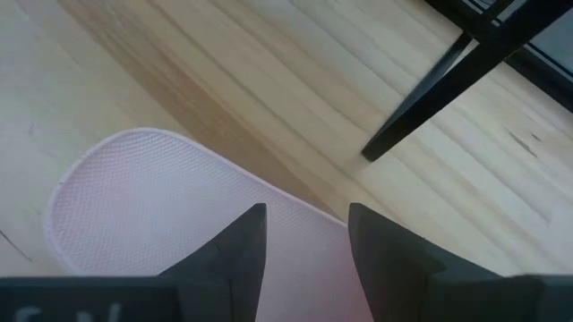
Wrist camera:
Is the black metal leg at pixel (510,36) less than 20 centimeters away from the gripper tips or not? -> Yes.
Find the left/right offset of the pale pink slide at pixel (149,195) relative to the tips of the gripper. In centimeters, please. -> left: 7.0
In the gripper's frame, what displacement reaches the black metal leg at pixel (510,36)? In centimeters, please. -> right: 7.2, then up: 6.2, then forward: 1.9
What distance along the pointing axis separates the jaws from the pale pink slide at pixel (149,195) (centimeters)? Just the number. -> 1.8
